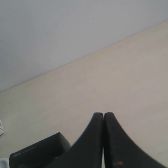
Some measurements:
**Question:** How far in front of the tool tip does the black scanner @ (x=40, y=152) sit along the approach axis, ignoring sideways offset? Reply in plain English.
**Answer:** Close to 13.6 centimeters.

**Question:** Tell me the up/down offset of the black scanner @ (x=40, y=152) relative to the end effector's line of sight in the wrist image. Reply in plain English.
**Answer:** That's 15.3 centimeters down, gripper frame.

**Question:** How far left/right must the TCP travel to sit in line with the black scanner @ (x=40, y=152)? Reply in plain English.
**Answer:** 10.7 centimeters to the left to line up with the black scanner @ (x=40, y=152).

